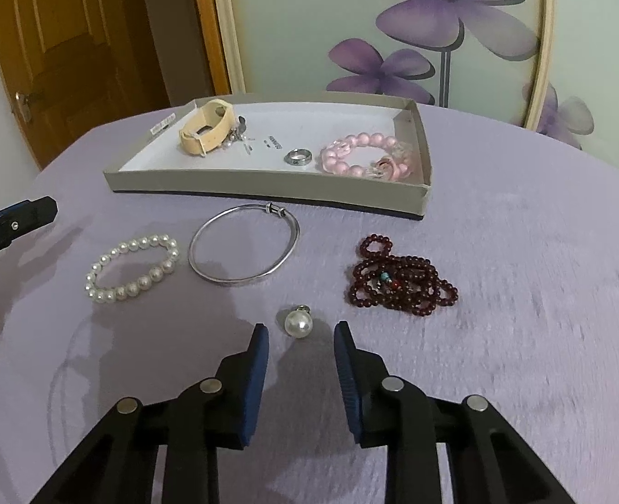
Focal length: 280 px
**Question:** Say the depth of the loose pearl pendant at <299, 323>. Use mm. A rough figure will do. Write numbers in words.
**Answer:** one hundred thirty-one millimetres

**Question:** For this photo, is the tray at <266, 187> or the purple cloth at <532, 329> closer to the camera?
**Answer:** the purple cloth

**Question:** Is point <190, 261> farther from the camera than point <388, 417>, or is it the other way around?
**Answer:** point <190, 261>

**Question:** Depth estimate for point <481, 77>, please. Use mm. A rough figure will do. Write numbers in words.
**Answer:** five hundred sixteen millimetres

